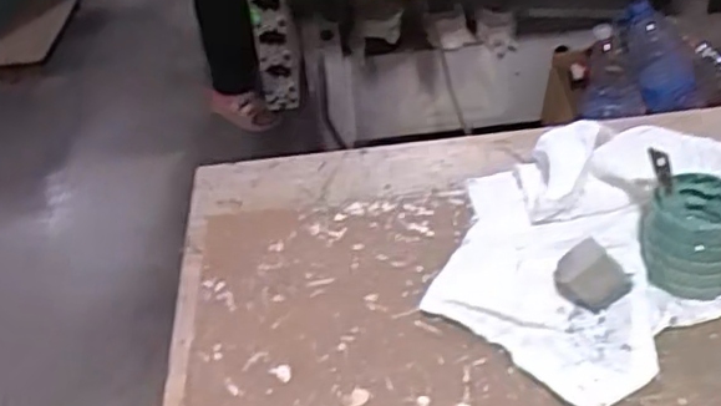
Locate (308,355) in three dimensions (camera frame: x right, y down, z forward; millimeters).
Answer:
(-34, 101, 554)

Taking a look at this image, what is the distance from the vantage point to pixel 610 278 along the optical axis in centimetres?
54.7

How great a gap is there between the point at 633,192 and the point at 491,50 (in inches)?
41.92

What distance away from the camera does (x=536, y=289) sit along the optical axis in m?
0.57

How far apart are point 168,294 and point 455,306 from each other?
1.54 meters

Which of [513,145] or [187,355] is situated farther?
[513,145]

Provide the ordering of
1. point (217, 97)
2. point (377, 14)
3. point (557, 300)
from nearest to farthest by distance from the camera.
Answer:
point (557, 300)
point (377, 14)
point (217, 97)

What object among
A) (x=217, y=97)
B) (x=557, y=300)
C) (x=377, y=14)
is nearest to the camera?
(x=557, y=300)

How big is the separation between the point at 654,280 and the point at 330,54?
122.3 cm

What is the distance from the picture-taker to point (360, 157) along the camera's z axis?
0.73 meters

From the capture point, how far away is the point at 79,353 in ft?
6.58

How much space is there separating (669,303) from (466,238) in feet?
0.51

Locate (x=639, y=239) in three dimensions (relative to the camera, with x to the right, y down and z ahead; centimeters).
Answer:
(19.8, 2.6, 57.3)

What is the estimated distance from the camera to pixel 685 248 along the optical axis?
0.53 metres

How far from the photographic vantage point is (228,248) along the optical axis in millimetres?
653

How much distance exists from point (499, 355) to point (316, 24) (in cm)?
121.3

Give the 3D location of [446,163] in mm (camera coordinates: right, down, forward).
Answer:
(76, -35, 711)

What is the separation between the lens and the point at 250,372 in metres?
0.55

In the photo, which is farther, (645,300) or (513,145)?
(513,145)

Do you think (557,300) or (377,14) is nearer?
(557,300)

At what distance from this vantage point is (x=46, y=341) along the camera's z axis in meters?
2.09

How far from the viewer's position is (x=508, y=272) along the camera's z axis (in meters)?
0.59

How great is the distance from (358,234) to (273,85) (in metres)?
0.80
